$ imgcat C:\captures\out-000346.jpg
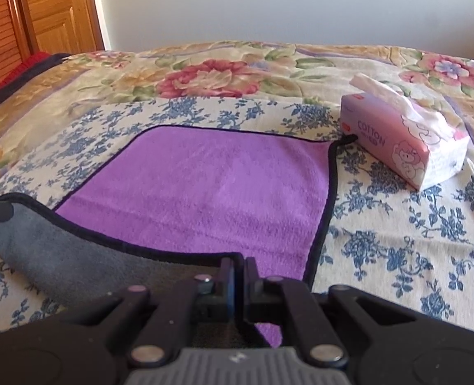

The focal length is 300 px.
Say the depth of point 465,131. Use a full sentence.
The camera's distance to point 465,131 comes out to 41.3 cm.
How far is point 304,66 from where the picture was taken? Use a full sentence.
Seen from the camera, point 304,66 lies at a depth of 68.3 cm.
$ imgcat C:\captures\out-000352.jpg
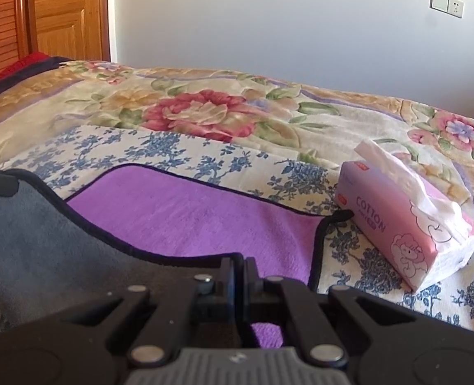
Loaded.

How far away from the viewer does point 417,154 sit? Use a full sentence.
The depth of point 417,154 is 51.5 cm.
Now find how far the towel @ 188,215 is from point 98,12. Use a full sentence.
In the real scene, point 98,12 and the towel @ 188,215 are separated by 184.6 cm, point to point.
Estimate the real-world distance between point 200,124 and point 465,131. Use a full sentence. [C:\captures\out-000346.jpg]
Taking depth into account, point 200,124 and point 465,131 are 45.5 cm apart.
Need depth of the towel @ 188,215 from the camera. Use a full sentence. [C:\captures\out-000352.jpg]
Measured from the camera, the towel @ 188,215 is 30.9 cm away.
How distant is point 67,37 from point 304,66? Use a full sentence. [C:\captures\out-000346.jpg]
The straight-line distance between point 304,66 and point 67,37 is 152.5 cm.
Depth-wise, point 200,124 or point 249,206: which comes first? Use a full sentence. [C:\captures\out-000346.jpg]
Of the two, point 200,124 and point 249,206, the one nearest the camera is point 249,206.
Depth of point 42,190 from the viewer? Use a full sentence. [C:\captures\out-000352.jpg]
Along the camera's viewing axis, point 42,190 is 21.9 cm out.
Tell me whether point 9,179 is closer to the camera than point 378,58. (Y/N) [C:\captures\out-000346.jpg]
Y.
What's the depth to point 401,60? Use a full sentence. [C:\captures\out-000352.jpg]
The picture puts point 401,60 at a depth of 119.9 cm.
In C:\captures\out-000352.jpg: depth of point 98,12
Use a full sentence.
From where the picture was taken, point 98,12 is about 151.1 cm away.
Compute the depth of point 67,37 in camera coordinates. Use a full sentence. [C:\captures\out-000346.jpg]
The camera's distance to point 67,37 comes out to 143.5 cm.
